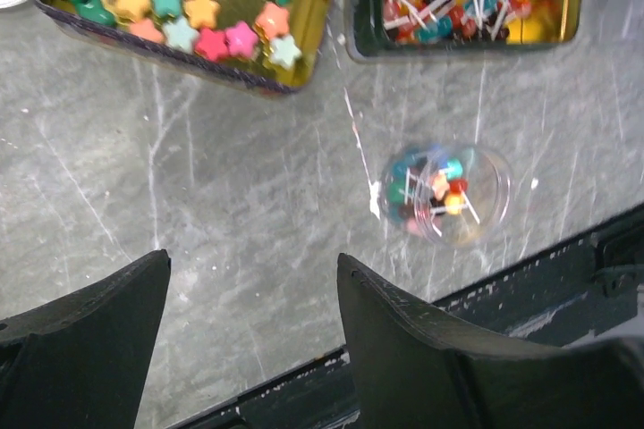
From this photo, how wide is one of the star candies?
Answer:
Around 2.1 cm, I'd say.
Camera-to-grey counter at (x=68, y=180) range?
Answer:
27.3 cm, roughly.
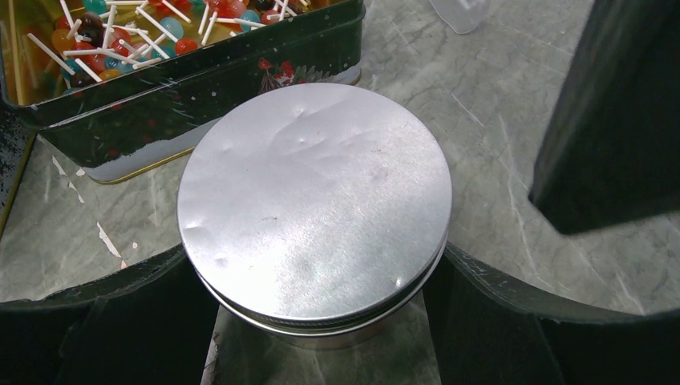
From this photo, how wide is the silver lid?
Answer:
Around 7.7 cm, I'd say.
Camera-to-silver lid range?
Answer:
9.9 cm, roughly.
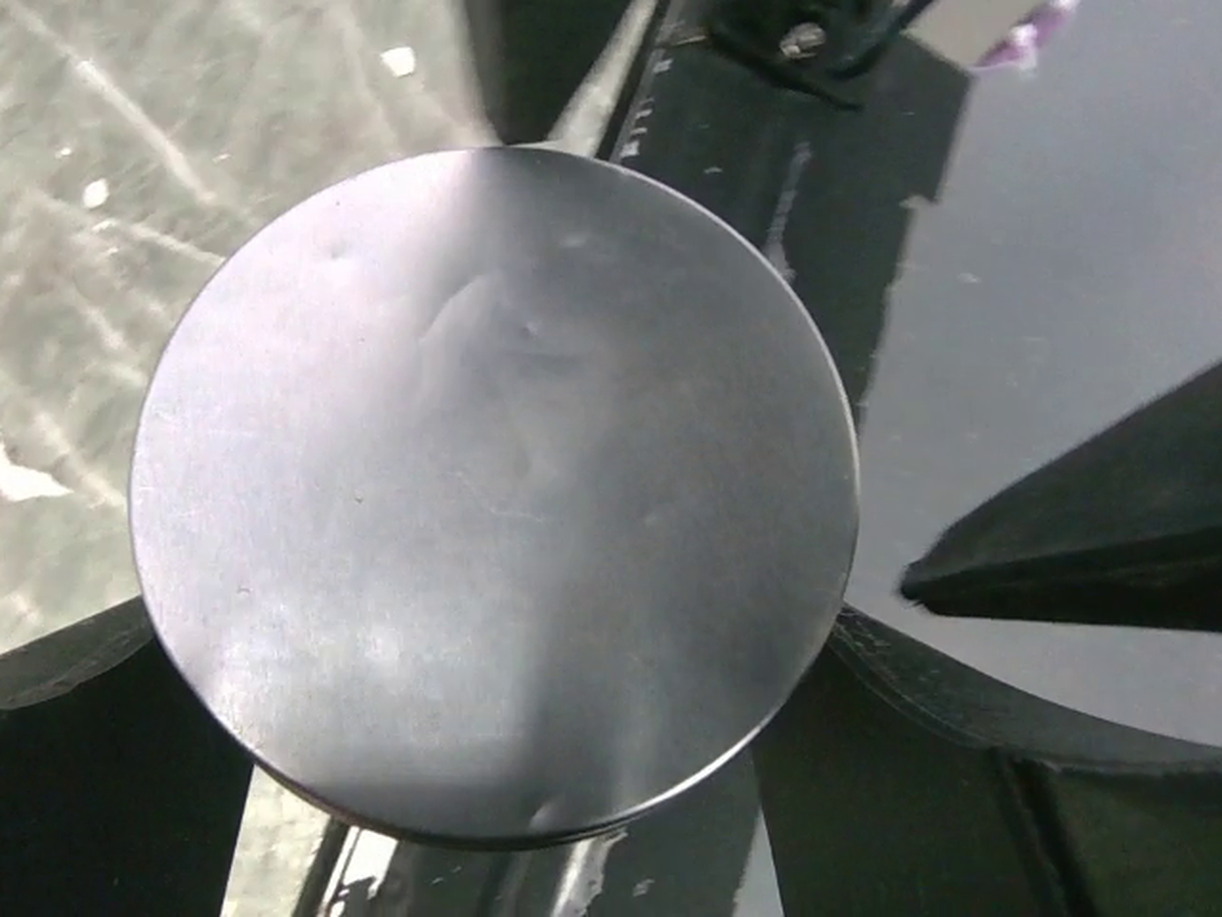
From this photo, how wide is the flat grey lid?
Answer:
Around 7.9 cm, I'd say.
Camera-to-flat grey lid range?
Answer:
8.9 cm, roughly.
